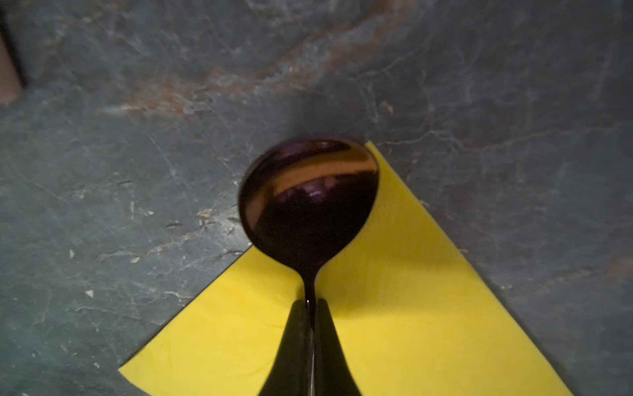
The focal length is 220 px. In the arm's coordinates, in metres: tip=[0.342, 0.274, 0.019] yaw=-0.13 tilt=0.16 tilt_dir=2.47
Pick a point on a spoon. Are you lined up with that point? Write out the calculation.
Spoon: at (308, 190)
Where the gripper would land: (309, 305)
Offset right in the image ≈ 0.000 m
Offset up in the image ≈ 0.054 m
Image right, in the arm's axes = (cos(yaw), sin(yaw)) = (cos(-0.13), sin(-0.13)) = (0.992, -0.130)
Image up, in the arm's axes = (-sin(yaw), cos(yaw)) = (0.130, 0.992)
Move = offset right × image right + offset up × image up = 0.000 × (0.992, -0.130) + 0.054 × (0.130, 0.992) = (0.007, 0.054) m
Target = tip + move = (0.342, 0.274) + (0.007, 0.054) = (0.349, 0.328) m
Length of the move = √(0.007² + 0.054²) = 0.054 m
Lined up (within 0.02 m)? 0.054 ≥ 0.02, so no
